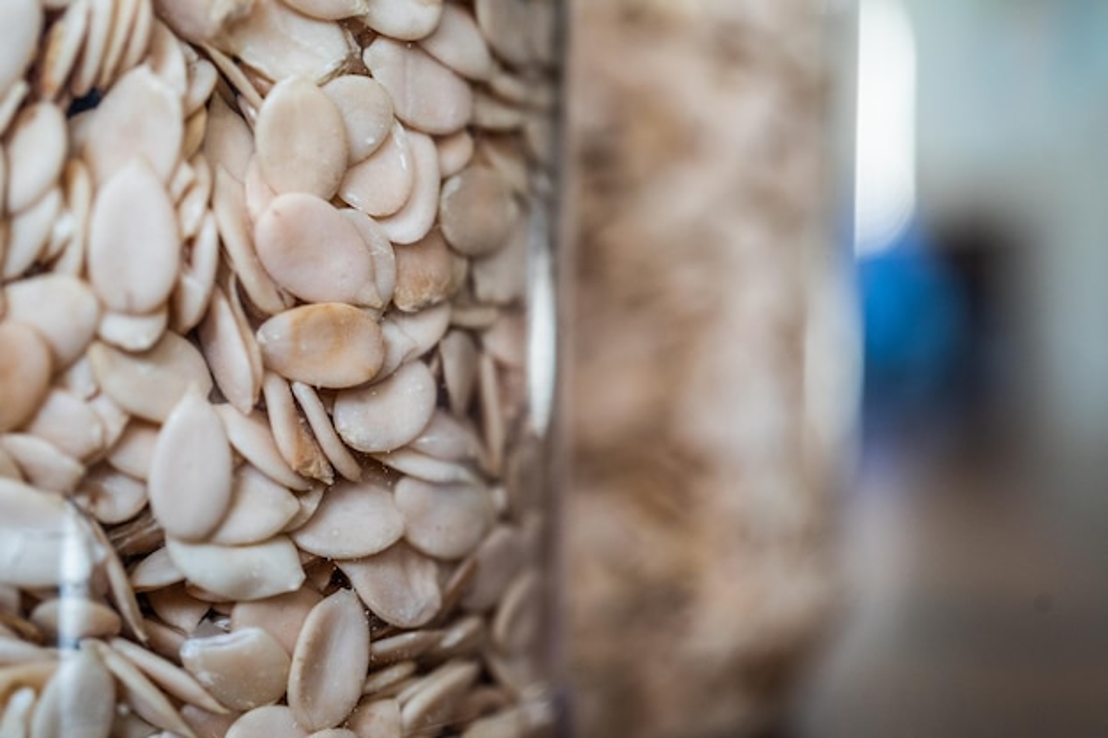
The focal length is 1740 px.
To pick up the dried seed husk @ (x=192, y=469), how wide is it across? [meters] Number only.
0.007
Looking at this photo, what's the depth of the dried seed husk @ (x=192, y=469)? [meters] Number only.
0.157
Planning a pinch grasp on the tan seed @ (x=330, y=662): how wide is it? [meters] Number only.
0.007
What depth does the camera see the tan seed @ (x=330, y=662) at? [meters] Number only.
0.167
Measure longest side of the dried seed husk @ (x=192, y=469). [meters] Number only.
0.014
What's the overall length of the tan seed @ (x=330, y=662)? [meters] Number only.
0.014
